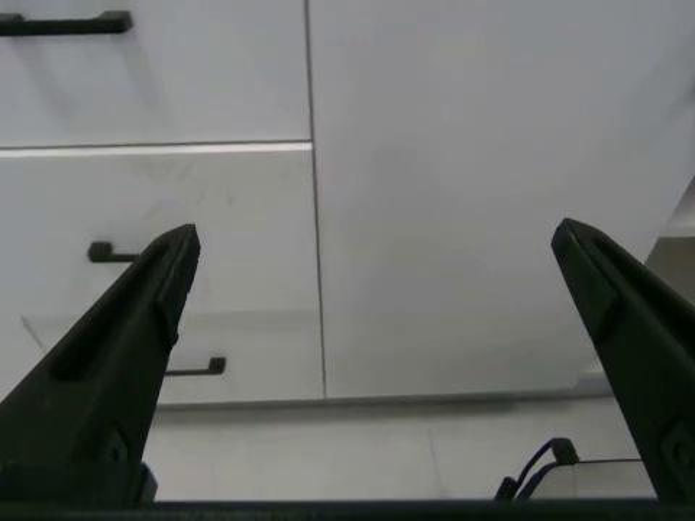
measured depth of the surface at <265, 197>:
47 centimeters
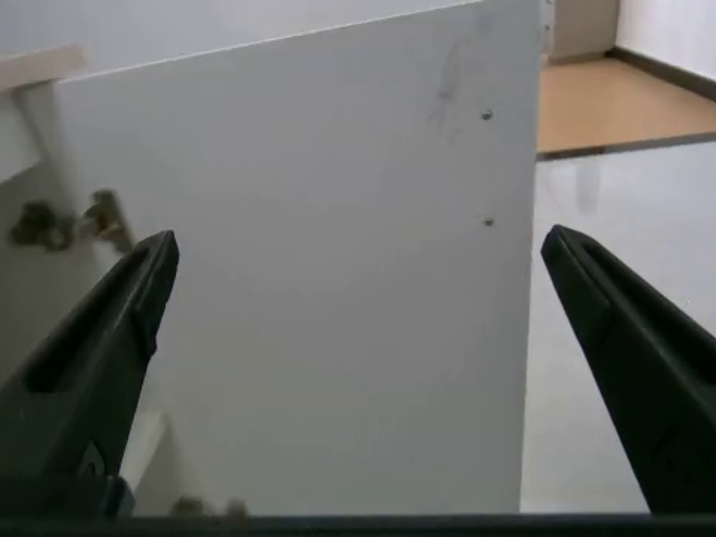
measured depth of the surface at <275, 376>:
52 centimeters
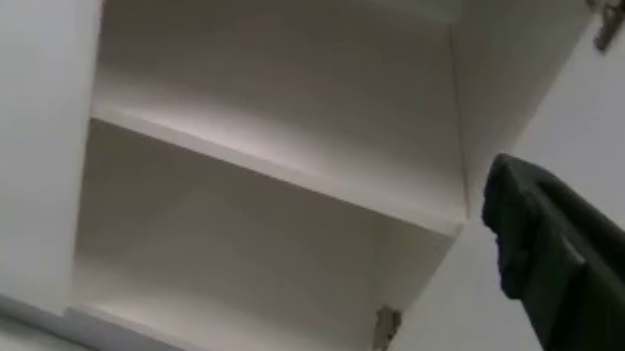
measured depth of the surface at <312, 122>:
70 centimeters
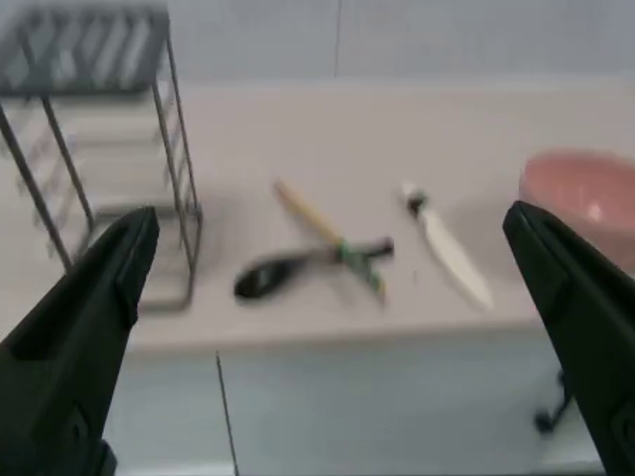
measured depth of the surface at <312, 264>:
46 centimeters
